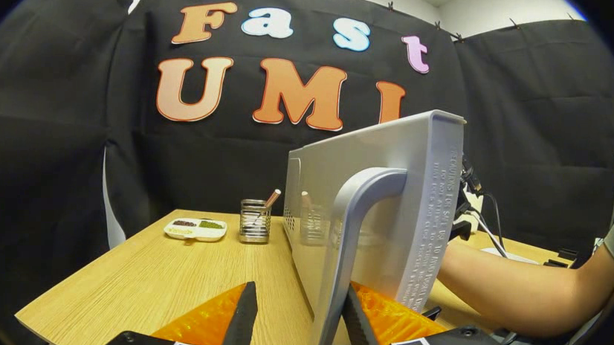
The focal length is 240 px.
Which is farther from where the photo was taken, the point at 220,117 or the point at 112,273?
the point at 220,117

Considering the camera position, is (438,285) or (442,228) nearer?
(442,228)

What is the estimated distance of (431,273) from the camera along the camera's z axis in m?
0.12

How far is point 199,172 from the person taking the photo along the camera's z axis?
86.6 cm

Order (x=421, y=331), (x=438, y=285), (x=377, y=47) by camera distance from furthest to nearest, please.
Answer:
(x=377, y=47), (x=438, y=285), (x=421, y=331)

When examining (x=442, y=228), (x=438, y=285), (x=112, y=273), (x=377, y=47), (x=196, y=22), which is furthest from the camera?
(x=377, y=47)

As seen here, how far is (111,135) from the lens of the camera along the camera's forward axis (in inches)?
27.90

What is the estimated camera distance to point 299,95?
0.91 meters

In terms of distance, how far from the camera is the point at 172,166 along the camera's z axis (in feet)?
2.75

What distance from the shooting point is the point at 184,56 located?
0.76 metres

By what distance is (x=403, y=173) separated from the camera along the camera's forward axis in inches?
4.92

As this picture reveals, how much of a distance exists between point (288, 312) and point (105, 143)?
0.96 m

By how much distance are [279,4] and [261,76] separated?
0.51m

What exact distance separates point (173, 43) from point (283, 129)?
2.120ft

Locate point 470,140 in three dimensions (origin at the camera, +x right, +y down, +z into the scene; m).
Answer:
(0.926, -0.217, 1.100)

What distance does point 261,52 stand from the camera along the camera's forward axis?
852 mm

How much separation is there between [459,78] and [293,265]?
1500 millimetres

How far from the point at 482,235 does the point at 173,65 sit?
144.6cm

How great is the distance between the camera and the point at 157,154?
814 mm

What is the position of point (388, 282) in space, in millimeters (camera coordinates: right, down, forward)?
(51, 75, 124)

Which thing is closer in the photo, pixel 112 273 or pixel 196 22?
pixel 112 273

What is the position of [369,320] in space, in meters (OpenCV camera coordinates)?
(0.032, 0.080, 0.092)

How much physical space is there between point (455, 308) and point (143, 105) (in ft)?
3.82
